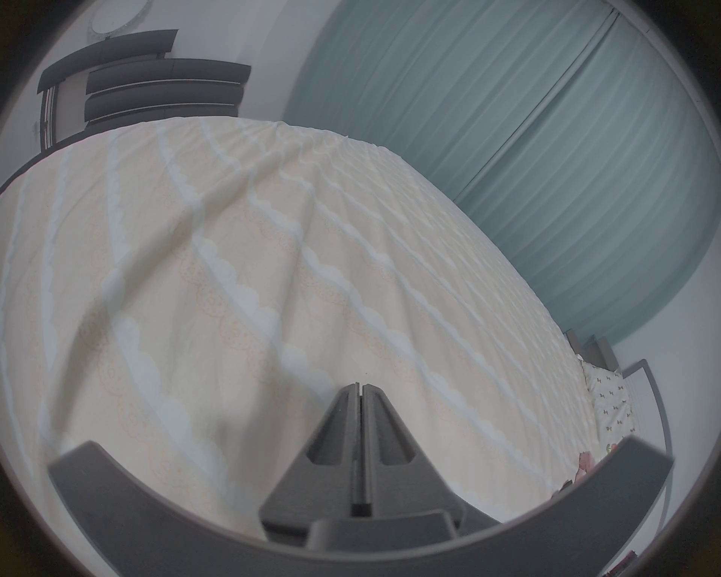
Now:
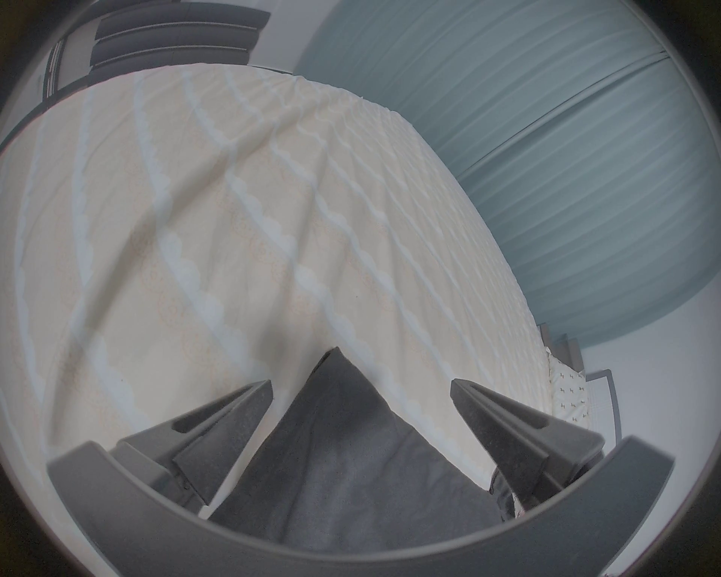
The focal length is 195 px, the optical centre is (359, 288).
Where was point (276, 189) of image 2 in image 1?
[253, 248]
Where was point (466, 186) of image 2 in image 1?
[467, 206]
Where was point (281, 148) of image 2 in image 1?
[260, 198]
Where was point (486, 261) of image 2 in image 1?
[503, 283]
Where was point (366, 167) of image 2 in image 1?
[360, 206]
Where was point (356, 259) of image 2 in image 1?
[360, 321]
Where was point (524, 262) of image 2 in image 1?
[537, 272]
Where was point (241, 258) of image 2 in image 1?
[208, 346]
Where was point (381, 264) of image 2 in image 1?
[392, 321]
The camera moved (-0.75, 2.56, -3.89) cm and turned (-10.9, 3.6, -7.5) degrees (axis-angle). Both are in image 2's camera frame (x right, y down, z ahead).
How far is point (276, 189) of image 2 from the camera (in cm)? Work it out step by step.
Same point in image 1: (253, 248)
Lens distortion: too large to triangulate
Depth ≈ 16.6 cm
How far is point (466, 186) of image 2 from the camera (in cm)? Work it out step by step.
Same point in image 1: (467, 206)
Lens distortion: too large to triangulate
Depth ≈ 103.0 cm
